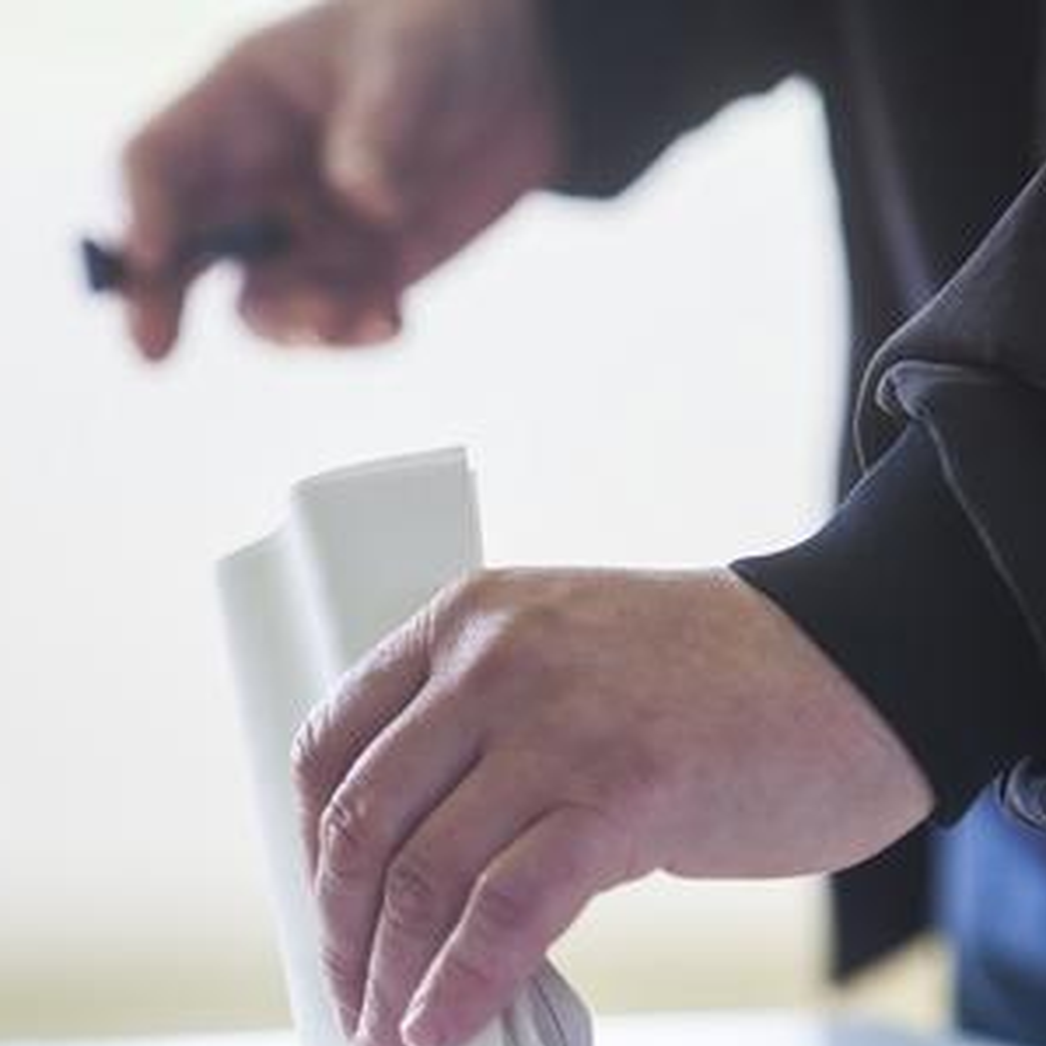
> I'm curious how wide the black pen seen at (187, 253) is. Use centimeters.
The black pen seen at (187, 253): about 1.1 cm.
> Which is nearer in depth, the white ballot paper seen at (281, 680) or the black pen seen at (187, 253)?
That would be the white ballot paper.
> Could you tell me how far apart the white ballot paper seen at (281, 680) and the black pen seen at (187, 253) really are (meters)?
The distance is about 0.342 m.
